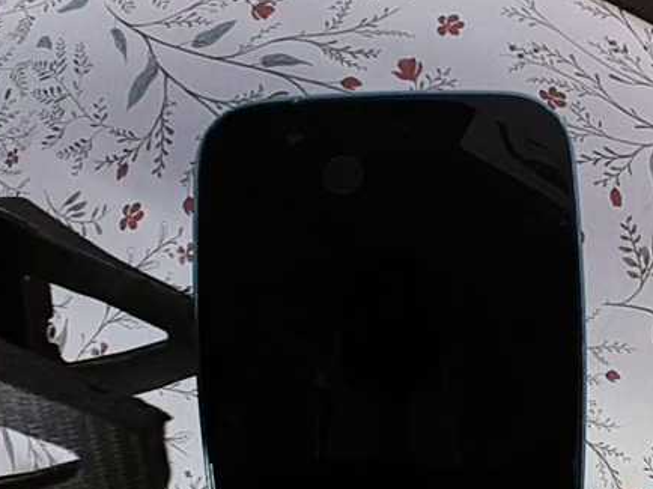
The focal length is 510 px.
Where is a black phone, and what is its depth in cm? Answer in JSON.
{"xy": [388, 286], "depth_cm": 8.9}
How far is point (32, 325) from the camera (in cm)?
11.8
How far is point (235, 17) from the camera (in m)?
0.28
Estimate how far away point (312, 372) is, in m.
0.09
